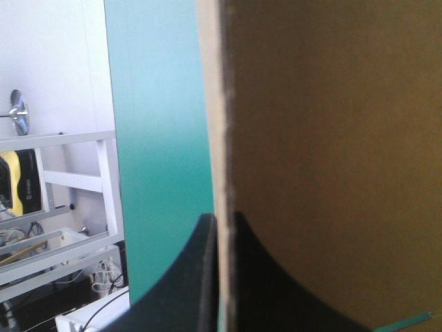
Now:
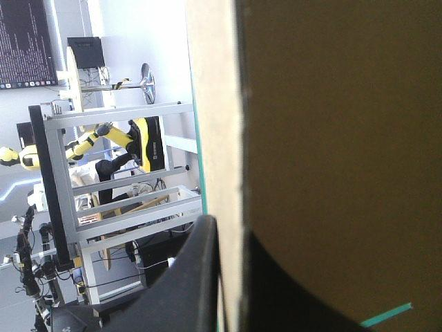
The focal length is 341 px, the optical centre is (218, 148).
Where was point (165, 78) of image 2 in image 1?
[43, 106]
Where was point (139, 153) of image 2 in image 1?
[7, 193]
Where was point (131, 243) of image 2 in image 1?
[2, 304]
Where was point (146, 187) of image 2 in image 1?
[16, 233]
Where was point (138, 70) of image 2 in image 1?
[7, 96]
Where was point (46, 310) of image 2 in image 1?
out of view
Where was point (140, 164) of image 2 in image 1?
[9, 206]
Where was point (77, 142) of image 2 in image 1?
out of view
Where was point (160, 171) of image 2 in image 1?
[36, 213]
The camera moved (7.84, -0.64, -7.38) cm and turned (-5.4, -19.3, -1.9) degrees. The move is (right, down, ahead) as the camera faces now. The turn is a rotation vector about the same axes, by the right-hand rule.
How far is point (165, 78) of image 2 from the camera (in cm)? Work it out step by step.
In image 1: (43, 106)
Lens distortion: small
Corrected for the turn = (43, 106) rotated by (5.4, 19.3, 1.9) degrees = (171, 75)
Shift in x = 171 - 165 = 6 px, too small to triangulate
Depth by eye ≈ 289.7 cm
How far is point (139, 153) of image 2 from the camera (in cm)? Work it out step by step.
In image 1: (7, 193)
Lens distortion: small
Corrected for the turn = (7, 193) rotated by (5.4, 19.3, 1.9) degrees = (143, 152)
Shift in x = 143 - 139 = 4 px, too small to triangulate
Depth by eye ≈ 339.5 cm
